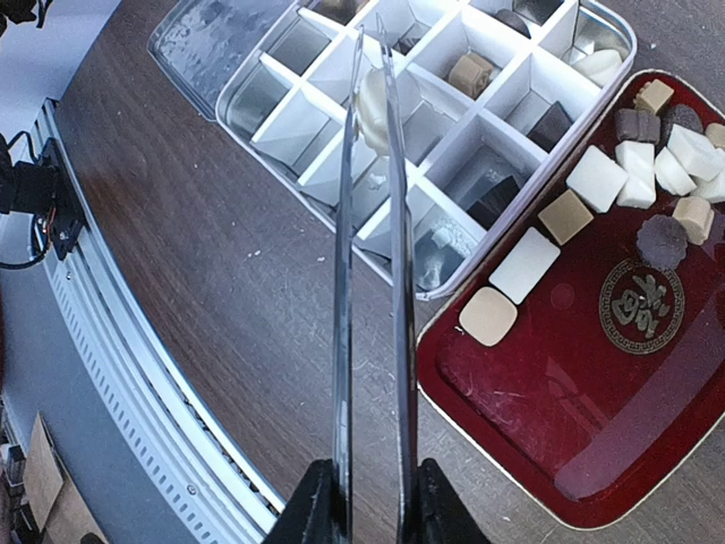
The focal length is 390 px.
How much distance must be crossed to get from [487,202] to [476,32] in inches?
3.81

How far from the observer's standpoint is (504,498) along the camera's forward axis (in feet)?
0.648

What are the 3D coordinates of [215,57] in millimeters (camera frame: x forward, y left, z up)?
(287, 135, 188)

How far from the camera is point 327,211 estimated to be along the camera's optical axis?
203 millimetres

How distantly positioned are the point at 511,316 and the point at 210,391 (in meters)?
0.227

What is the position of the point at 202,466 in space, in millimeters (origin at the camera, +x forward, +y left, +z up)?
(275, 140, -167)

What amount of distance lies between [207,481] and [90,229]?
0.948 feet

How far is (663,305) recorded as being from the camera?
0.559 ft

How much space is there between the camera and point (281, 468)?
0.822ft

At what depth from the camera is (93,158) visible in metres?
0.354

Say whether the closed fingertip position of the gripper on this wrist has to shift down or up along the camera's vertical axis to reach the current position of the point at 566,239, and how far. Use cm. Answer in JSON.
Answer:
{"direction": "up", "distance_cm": 6.9}

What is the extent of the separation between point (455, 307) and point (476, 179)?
0.241ft

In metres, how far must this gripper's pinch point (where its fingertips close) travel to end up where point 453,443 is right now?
0.138

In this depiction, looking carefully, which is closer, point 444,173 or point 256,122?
point 444,173

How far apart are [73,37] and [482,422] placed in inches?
27.16

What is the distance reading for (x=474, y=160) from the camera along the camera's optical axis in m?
0.206

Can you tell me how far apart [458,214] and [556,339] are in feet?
0.305

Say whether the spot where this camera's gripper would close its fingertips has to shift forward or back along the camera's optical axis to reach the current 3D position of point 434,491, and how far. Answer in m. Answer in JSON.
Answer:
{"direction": "back", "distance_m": 0.020}

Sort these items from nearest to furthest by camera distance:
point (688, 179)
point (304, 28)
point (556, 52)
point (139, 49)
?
1. point (688, 179)
2. point (556, 52)
3. point (304, 28)
4. point (139, 49)

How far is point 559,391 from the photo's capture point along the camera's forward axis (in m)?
0.189

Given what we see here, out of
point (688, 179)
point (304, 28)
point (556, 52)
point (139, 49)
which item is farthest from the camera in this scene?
point (139, 49)

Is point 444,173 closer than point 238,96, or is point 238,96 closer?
point 444,173

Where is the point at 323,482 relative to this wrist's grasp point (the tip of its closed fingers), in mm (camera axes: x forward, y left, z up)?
(-14, 12, 6)

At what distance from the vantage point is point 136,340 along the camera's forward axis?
307mm

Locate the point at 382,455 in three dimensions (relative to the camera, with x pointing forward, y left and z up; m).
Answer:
(0.226, -0.009, -0.118)

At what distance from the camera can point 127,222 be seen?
31.9cm
